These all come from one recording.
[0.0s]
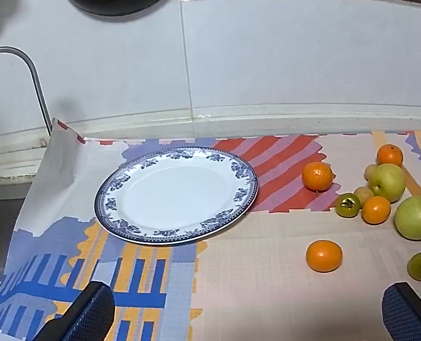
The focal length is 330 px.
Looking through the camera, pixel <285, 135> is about 0.533 m away.
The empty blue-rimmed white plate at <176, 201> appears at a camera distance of 0.415 m.
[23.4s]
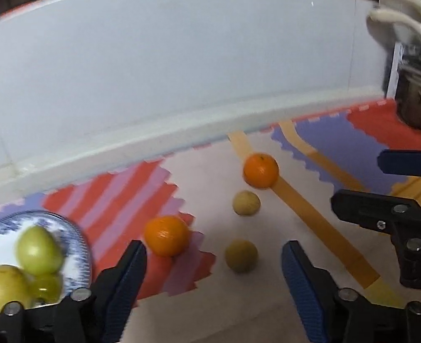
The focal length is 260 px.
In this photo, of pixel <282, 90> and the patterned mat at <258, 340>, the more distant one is pixel <282, 90>.
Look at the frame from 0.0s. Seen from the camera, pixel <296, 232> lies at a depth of 0.345 m.
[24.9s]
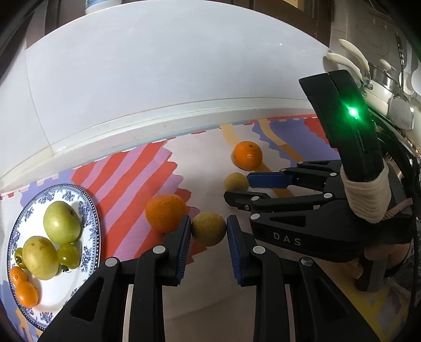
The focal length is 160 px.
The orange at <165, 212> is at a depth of 0.135 m.
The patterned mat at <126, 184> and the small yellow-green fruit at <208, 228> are 0.142 m apart.
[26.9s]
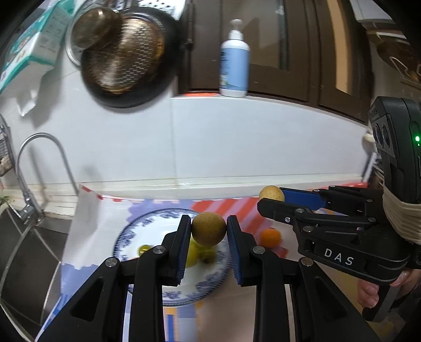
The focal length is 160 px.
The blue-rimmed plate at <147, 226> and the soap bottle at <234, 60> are 0.383 m apart.
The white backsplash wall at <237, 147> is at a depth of 0.352 m.
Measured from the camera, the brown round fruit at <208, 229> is 0.111 m away.
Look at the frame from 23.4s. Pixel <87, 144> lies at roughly 0.305 m from the camera.
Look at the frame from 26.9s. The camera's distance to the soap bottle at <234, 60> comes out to 0.258 m.
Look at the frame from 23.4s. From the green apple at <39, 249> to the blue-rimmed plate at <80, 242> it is 0.047 m.
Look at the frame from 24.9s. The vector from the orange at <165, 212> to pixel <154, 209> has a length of 0.010 m.
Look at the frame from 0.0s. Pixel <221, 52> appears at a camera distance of 0.487 m.
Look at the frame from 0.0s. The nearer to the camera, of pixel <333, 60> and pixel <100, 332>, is pixel <100, 332>.
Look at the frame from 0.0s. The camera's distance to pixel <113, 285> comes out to 0.305 m.
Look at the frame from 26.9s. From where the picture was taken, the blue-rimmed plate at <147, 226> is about 0.310 m away.
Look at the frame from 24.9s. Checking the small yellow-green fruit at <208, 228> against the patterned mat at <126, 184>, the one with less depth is the small yellow-green fruit.
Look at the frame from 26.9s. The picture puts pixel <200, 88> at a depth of 0.338 m.
